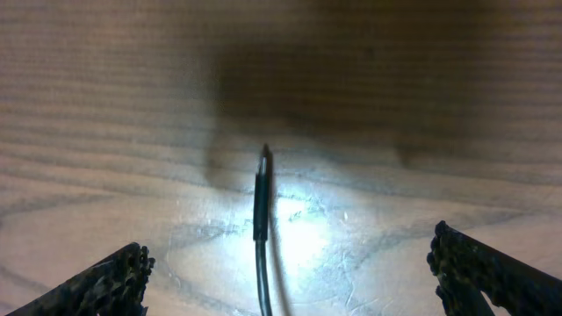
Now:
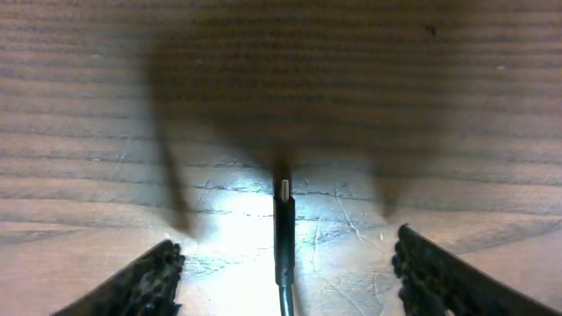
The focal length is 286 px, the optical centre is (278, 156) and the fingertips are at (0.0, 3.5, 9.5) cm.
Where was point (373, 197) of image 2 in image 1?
[336, 180]
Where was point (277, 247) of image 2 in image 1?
[255, 207]
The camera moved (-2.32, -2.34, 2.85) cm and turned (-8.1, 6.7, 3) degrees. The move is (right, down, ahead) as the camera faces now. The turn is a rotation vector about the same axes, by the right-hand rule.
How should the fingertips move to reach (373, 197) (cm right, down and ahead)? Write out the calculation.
In image 1: (336, 180)
Lens distortion: small
With the camera's turn undone = (336, 180) rotated by (8.1, -6.7, -3) degrees = (302, 137)
Parallax in x = 302 − 373 = -71 px
Pixels from centre = 302 − 278 = 24 px
Depth = (focal length × move right − pixels from centre × move ahead) ÷ parallax = (286 × (-2.32) − 24 × 2.85) ÷ (-71) = (-663.52 − 68.4) ÷ (-71) = -731.92 ÷ (-71) = 10.3 cm
Right of the camera = (x − centre x) × depth ÷ focal length = (373 − 278) × 10.3 ÷ 286 = 3.4 cm
Down from the camera = (y − centre y) × depth ÷ focal length = (197 − 156) × 10.3 ÷ 286 = 1.5 cm
Offset = (right, down, depth) − fingertips = (3.4, 1.5, 10.3) − (0.0, 3.5, 9.5) = (3.4, -2.0, 0.8) cm
Is that point where the fingertips would close? no
